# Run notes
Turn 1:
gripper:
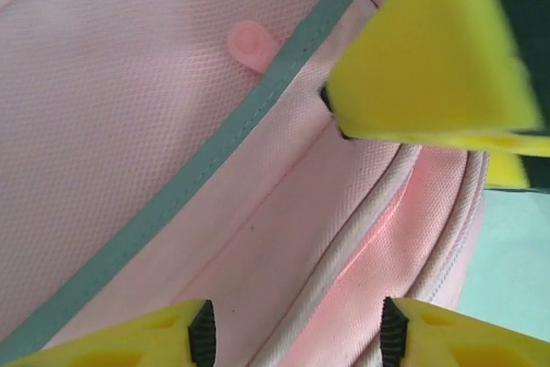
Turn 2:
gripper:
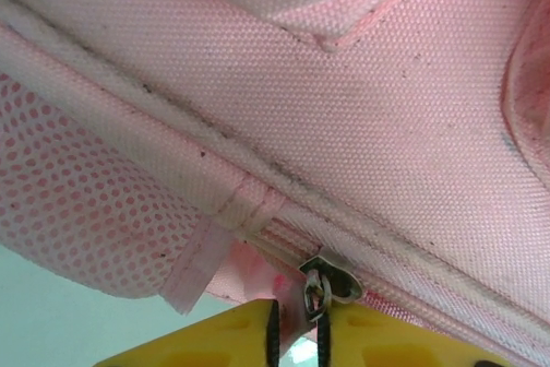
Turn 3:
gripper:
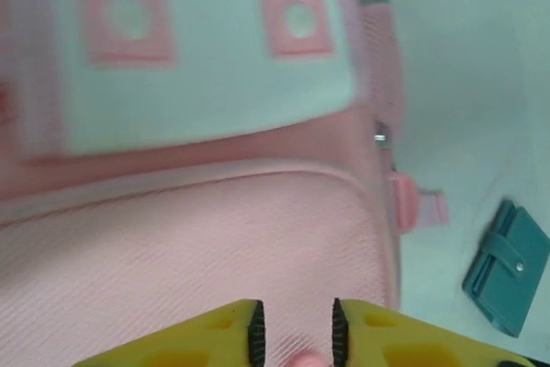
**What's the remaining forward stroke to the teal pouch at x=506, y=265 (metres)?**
Around 0.237 m to go.

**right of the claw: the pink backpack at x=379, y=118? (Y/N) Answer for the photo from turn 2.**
Y

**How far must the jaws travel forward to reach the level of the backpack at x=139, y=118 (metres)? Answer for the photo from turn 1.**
The backpack at x=139, y=118 is 0.083 m ahead.

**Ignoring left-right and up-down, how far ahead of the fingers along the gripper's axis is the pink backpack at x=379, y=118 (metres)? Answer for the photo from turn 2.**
0.009 m more.

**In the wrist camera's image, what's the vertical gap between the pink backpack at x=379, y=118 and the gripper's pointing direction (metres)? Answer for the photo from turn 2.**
Roughly 0.043 m up.

